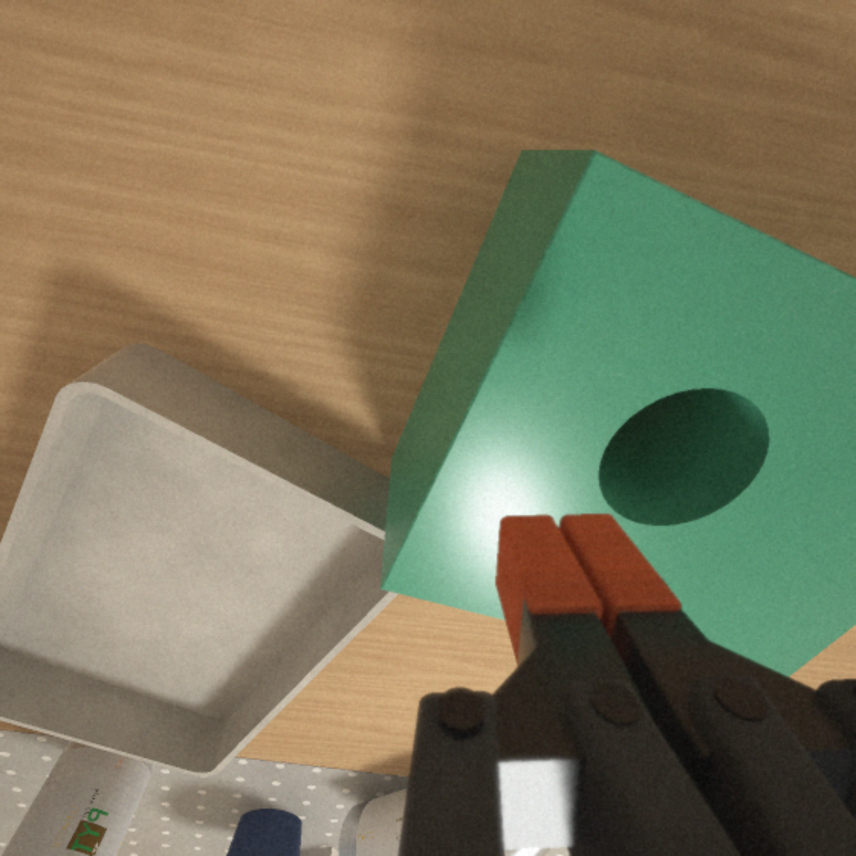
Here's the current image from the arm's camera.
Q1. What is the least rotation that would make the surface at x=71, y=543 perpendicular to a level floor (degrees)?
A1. 90

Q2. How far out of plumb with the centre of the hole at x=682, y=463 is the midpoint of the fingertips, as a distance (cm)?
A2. 4.4

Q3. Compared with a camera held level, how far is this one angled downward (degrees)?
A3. 60

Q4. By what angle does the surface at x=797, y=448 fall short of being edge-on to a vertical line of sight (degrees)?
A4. 90

